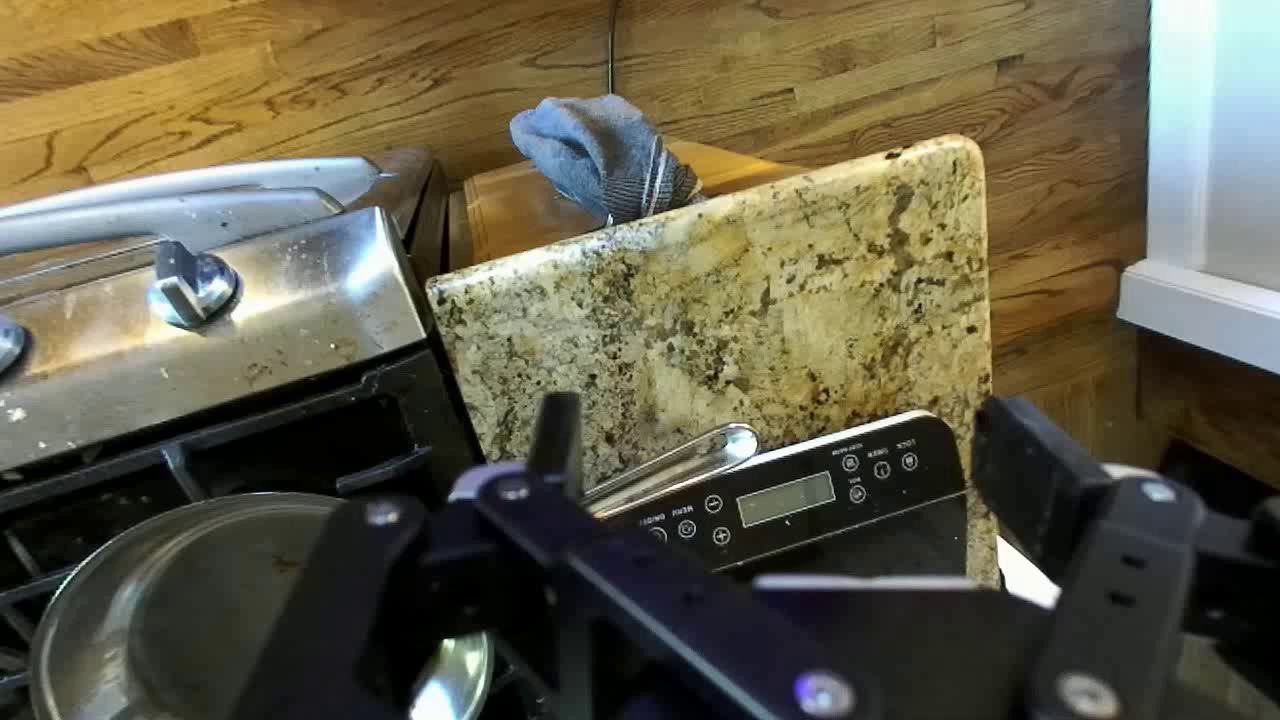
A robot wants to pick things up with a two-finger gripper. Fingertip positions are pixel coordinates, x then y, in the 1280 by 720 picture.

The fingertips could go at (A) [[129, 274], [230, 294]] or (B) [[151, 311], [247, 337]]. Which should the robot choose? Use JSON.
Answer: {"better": "A", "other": "slips"}

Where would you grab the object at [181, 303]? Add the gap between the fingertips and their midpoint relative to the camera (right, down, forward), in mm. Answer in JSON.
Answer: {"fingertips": [[148, 291], [212, 280]], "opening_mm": 36, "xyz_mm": [-283, -46, 448]}

